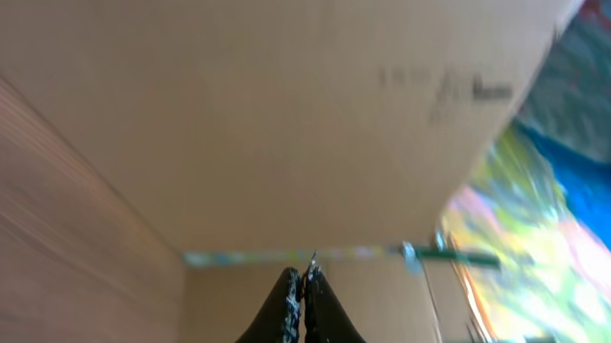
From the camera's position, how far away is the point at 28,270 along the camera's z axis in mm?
431

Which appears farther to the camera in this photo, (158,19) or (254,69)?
(254,69)

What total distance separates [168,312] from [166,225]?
0.843ft

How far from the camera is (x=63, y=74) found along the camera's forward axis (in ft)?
1.371

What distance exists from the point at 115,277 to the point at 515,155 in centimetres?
131.0

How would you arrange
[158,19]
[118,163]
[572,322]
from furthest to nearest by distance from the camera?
1. [572,322]
2. [118,163]
3. [158,19]

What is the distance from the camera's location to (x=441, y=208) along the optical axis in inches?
31.13

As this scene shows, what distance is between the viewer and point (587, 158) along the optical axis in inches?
44.44

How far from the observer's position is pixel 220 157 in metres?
0.590

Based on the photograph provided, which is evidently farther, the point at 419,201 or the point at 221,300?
the point at 221,300

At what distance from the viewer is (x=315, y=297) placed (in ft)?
0.237

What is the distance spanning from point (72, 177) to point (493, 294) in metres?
1.073

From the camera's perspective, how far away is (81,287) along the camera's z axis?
530 millimetres

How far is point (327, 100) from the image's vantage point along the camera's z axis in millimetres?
488

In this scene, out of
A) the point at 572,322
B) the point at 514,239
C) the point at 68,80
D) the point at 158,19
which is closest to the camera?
the point at 158,19

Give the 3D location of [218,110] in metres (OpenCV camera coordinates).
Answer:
(-0.137, -0.096, 0.495)

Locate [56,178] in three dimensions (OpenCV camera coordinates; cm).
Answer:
(-39.2, 1.1, 49.1)

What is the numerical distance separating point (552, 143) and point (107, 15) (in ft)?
4.682

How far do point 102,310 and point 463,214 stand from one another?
40.31 inches

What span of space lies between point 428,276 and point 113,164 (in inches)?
34.74

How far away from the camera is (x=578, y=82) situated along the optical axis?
1351mm

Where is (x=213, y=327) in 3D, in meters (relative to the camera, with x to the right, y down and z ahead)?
(-0.268, 0.453, 0.908)
